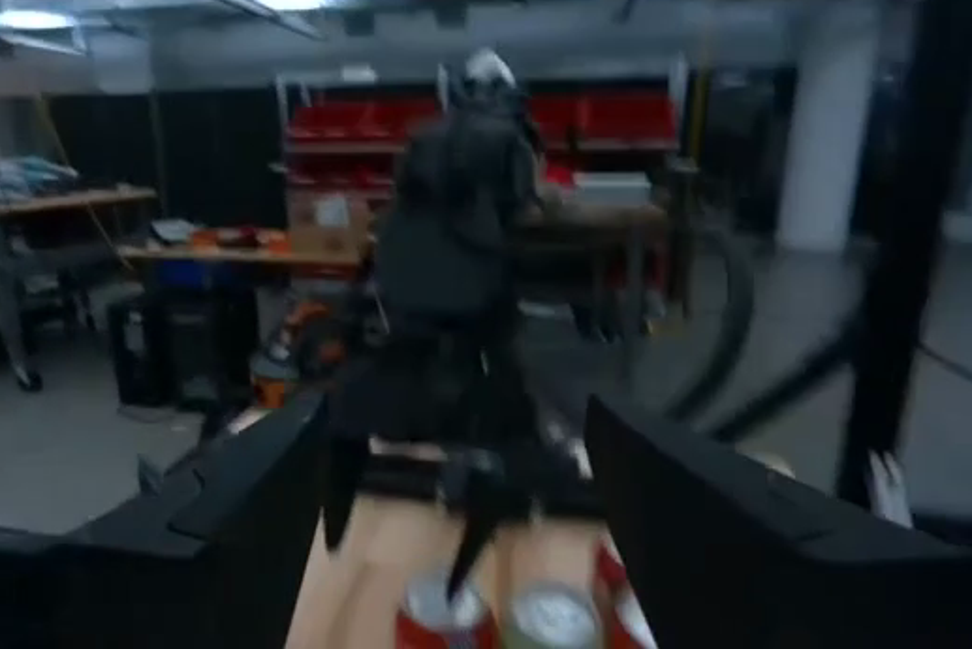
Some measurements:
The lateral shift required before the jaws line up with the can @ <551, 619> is 76 mm right.
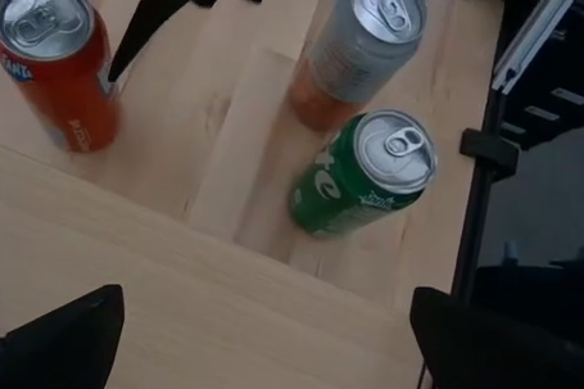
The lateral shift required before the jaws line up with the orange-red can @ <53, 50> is 111 mm left.
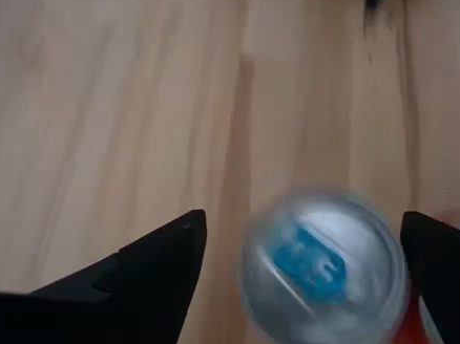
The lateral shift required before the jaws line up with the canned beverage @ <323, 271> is 4 mm right.
